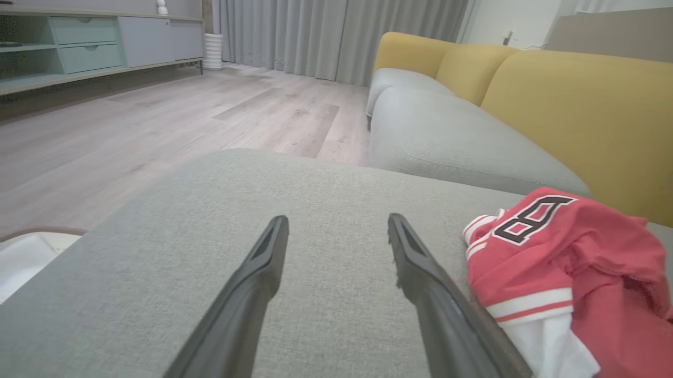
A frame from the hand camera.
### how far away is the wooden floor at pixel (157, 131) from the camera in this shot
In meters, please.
1.32

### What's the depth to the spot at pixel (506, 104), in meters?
1.24

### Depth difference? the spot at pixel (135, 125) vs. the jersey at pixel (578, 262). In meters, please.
1.16

